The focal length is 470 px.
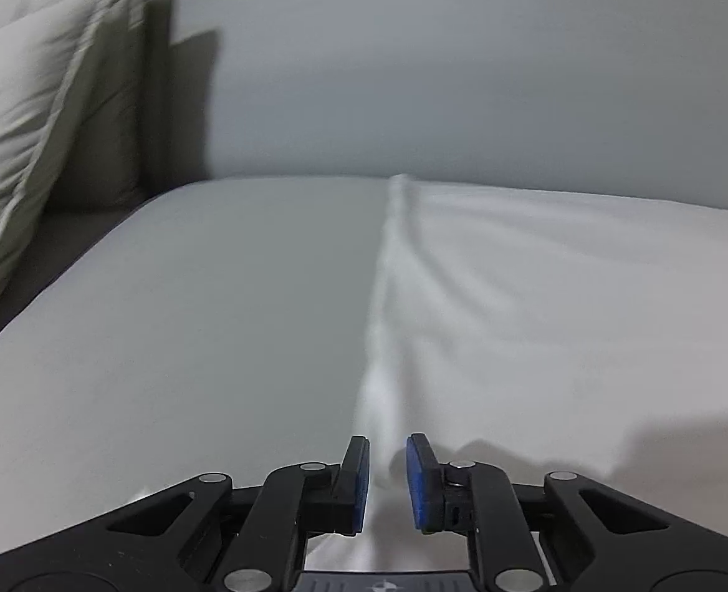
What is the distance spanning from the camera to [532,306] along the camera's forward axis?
23.7 centimetres

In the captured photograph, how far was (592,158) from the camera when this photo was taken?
34.8 centimetres

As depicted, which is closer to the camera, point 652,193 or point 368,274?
point 368,274

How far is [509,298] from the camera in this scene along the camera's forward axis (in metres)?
0.244

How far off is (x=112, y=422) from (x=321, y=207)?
22.3cm

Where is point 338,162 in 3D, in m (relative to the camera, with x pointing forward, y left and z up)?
(0.428, 0.025, 0.126)

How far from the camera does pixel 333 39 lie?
40.0cm

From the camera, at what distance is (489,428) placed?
0.598ft

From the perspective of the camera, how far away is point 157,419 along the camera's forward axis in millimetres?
210

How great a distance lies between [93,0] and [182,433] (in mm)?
418

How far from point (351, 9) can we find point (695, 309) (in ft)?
1.262

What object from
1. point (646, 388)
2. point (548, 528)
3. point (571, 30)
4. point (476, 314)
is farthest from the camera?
point (571, 30)

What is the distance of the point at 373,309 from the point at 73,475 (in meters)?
0.182

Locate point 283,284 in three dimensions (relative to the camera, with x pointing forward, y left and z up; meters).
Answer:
(0.286, 0.049, 0.008)

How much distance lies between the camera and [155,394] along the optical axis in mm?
224

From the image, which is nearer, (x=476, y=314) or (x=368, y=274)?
(x=476, y=314)

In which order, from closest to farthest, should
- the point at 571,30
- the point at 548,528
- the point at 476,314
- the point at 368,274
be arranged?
the point at 548,528 → the point at 476,314 → the point at 368,274 → the point at 571,30

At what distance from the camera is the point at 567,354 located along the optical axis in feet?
0.681

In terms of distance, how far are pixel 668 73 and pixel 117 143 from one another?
1.846 ft

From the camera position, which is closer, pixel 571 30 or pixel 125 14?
pixel 571 30

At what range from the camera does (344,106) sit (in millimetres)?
414

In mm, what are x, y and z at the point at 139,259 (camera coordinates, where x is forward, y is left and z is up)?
(347, 183, 32)

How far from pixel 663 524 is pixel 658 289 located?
0.690 feet
